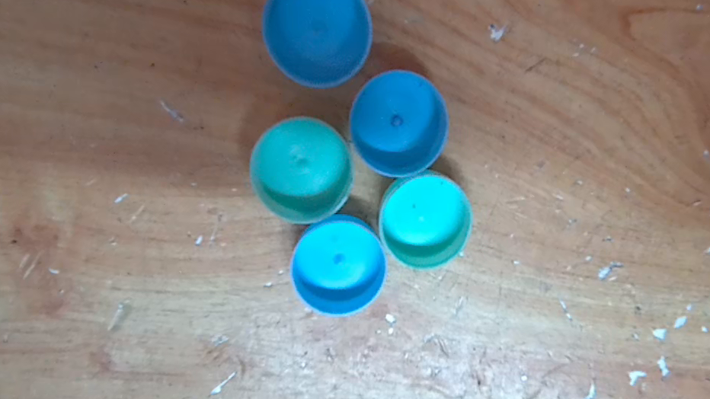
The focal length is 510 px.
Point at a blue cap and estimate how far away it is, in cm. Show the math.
Location: (400, 112)
Opposite edges: (350, 123), (448, 123)
Apparent span = 448 - 350 = 98 px
Actual span ≈ 2.7 cm
Depth = focal length * actual span / apparent span = 510 * 2.7 / 98 = 14.1 cm
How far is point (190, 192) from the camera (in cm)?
13.7
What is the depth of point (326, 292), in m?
0.150
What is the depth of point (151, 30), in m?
0.126
